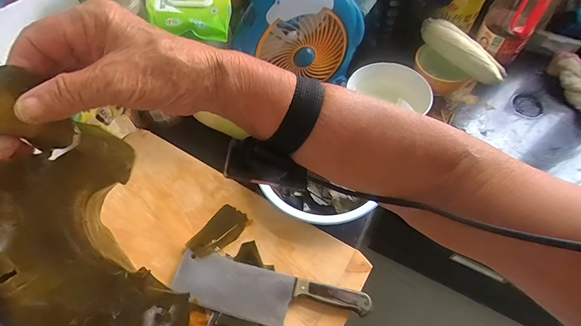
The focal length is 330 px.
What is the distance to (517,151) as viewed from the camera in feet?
2.270

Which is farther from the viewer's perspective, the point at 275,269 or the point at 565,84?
the point at 565,84

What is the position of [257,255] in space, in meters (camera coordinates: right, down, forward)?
(-0.052, 0.147, 0.524)

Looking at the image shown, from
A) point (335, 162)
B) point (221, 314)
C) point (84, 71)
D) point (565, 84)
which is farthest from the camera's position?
point (565, 84)

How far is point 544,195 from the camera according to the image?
0.661 feet

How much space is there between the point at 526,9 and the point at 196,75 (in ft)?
2.770

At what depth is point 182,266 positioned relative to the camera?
1.671 ft

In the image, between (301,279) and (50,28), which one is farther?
(301,279)

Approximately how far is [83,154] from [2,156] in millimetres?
56

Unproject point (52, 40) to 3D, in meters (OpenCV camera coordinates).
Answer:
(-0.138, -0.072, 0.194)

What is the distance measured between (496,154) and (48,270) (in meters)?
0.320

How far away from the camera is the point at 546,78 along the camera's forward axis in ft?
2.371

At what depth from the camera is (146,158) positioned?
644 millimetres

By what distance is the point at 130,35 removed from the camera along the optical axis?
0.195 metres

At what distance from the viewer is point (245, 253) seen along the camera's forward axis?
528 mm

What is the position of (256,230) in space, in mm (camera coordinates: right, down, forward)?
(-56, 113, 551)

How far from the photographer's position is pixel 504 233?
0.199 meters

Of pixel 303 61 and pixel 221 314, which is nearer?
pixel 221 314

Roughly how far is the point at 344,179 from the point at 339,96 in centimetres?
6.6

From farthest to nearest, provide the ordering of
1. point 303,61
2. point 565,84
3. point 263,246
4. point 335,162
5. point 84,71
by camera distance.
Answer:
1. point 565,84
2. point 303,61
3. point 263,246
4. point 335,162
5. point 84,71

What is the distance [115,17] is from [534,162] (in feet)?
2.621

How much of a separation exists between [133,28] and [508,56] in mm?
838

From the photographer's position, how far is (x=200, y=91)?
214mm
